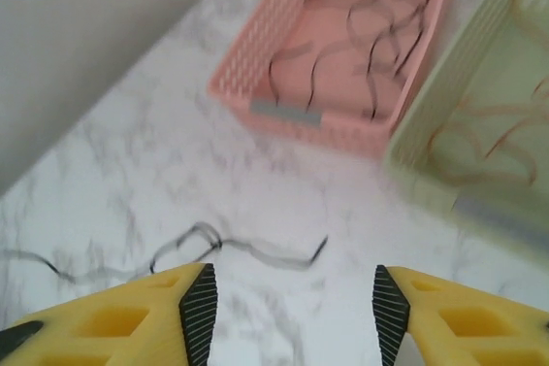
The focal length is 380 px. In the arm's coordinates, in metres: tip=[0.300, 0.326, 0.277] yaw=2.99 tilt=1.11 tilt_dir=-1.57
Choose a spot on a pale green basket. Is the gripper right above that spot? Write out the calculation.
Pale green basket: pixel (548, 220)
Where the gripper would land: below the picture
Offset right in the picture ≈ 0.141 m
Offset up in the picture ≈ 0.104 m
Picture right, in the arm's axes = (cos(yaw), sin(yaw)) = (cos(2.99), sin(2.99)) = (-0.989, 0.151)
Picture up, in the arm's axes = (-sin(yaw), cos(yaw)) = (-0.151, -0.989)
Move = offset right * picture right + offset up * picture up = 0.141 * (-0.989, 0.151) + 0.104 * (-0.151, -0.989) = (-0.155, -0.082) m
New position = tip + move = (0.300, 0.326) + (-0.155, -0.082) = (0.145, 0.244) m
Distance to move = sqrt((-0.155)^2 + (-0.082)^2) = 0.175 m
Lined up (within 0.02 m)? 0.175 >= 0.02, so no
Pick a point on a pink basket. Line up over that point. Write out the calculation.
Pink basket: pixel (280, 79)
Where the gripper would land: below the picture
Offset right in the picture ≈ -0.098 m
Offset up in the picture ≈ 0.328 m
Picture right, in the arm's axes = (cos(yaw), sin(yaw)) = (cos(2.99), sin(2.99)) = (-0.989, 0.151)
Picture up, in the arm's axes = (-sin(yaw), cos(yaw)) = (-0.151, -0.989)
Move = offset right * picture right + offset up * picture up = -0.098 * (-0.989, 0.151) + 0.328 * (-0.151, -0.989) = (0.047, -0.339) m
New position = tip + move = (0.300, 0.326) + (0.047, -0.339) = (0.347, -0.013) m
Distance to move = sqrt(0.047^2 + (-0.339)^2) = 0.342 m
Already lined up (within 0.02 m)? 0.342 >= 0.02, so no
